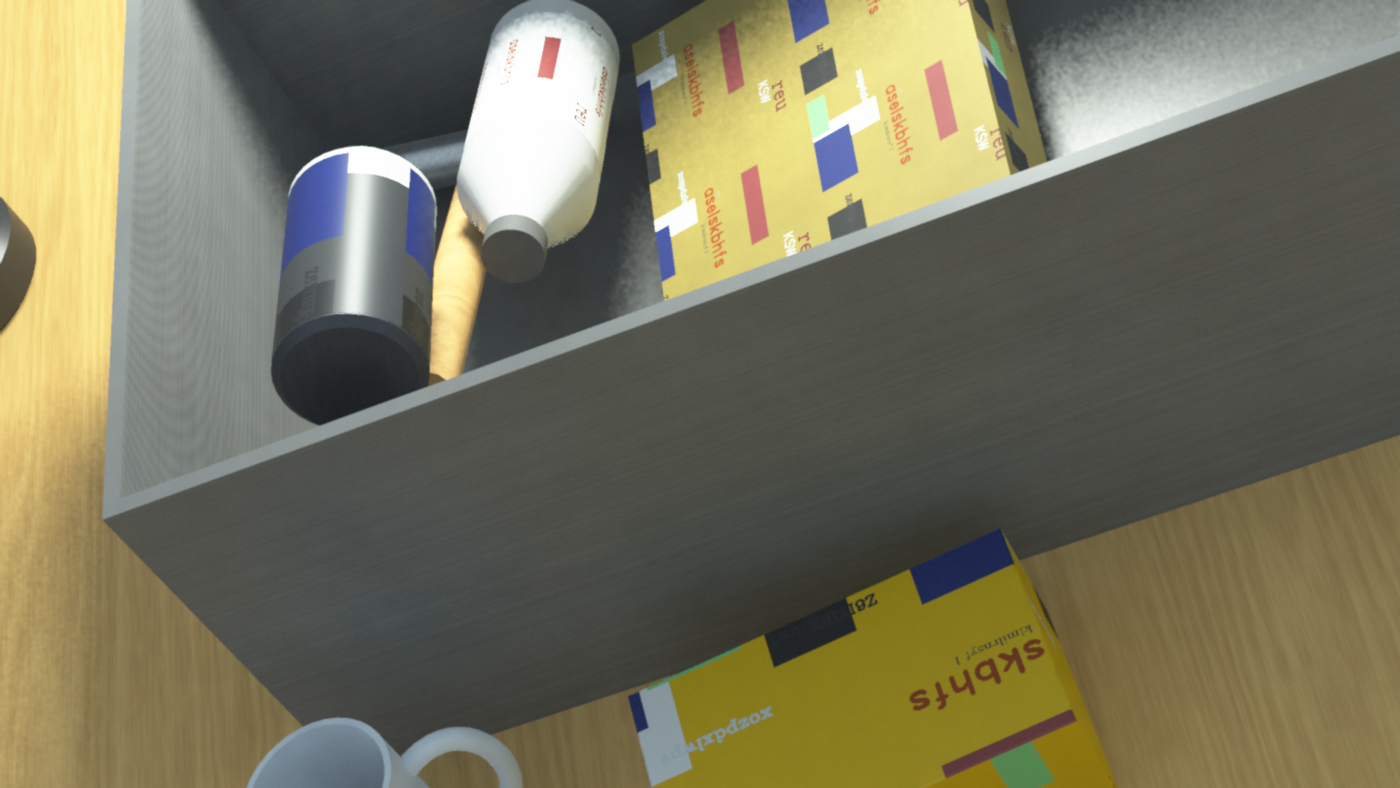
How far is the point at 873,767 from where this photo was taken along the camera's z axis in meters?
1.15

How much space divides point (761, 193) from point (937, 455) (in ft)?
0.70

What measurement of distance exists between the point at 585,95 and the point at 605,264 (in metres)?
0.10

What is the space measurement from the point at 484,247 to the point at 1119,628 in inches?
13.48

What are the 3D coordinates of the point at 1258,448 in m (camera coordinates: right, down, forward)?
(0.237, 0.023, 1.224)

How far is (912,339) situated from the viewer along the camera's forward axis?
1150 millimetres

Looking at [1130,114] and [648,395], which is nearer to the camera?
[648,395]

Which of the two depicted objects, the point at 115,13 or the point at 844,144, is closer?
the point at 844,144

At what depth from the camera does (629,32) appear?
1.53m

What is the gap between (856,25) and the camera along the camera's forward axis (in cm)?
139.3

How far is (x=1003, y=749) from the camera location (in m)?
1.13

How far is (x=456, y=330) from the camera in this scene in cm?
129.2

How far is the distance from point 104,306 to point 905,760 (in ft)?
2.16

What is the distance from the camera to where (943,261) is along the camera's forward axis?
111.8 centimetres

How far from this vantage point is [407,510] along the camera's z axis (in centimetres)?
119.9

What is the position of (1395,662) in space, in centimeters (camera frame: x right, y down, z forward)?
(28.0, 10.8, 116.3)
